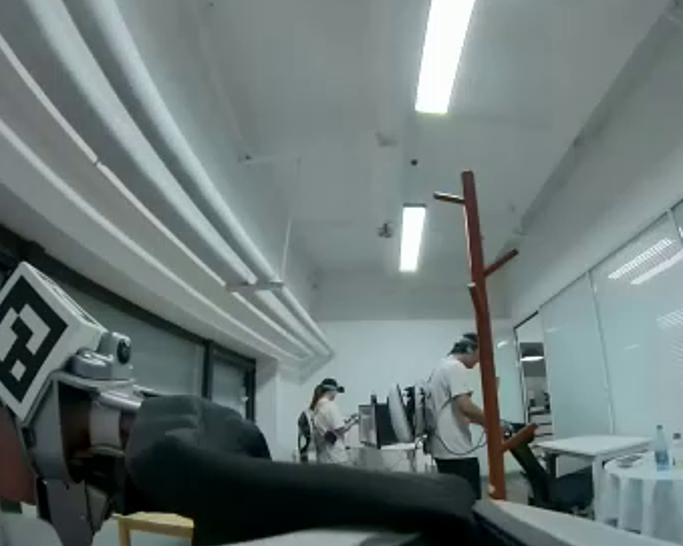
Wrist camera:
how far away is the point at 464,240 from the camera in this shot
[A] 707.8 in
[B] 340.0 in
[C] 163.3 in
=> C
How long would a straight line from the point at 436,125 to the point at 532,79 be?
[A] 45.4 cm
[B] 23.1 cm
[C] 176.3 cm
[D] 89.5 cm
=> D
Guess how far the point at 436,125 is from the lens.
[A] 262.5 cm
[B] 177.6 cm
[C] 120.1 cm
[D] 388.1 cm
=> A
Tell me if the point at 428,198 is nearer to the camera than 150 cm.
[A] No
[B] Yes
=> A
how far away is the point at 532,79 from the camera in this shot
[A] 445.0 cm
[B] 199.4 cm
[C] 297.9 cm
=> B
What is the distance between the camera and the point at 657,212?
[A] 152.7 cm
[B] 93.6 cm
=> A
